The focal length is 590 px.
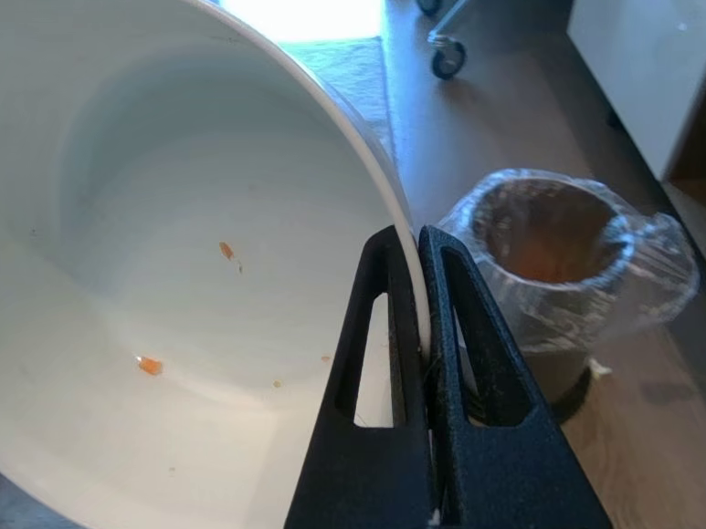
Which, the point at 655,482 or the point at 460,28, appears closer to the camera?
the point at 655,482

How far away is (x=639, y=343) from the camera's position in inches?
36.91

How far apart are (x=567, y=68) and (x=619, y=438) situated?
3.491 ft

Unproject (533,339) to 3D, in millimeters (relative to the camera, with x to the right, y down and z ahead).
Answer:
(193, 81, 624)

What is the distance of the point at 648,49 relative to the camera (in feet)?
3.473

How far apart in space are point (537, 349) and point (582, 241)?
0.203 metres

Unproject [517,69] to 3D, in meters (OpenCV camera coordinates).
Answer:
(0.438, -0.519, 1.559)

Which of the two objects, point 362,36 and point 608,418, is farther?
point 362,36

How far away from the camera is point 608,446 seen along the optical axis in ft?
2.697

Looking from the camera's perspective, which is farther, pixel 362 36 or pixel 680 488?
pixel 362 36

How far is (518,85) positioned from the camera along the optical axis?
4.938ft

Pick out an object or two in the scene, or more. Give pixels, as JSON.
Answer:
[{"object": "white bowl", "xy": [82, 244]}]

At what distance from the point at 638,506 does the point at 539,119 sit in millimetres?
924

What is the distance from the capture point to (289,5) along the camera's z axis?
6.253 ft

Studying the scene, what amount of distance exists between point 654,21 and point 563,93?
444 millimetres

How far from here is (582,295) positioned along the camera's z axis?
62.2 cm

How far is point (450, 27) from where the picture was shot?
1.441 m

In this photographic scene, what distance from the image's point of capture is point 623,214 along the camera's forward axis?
0.698 metres
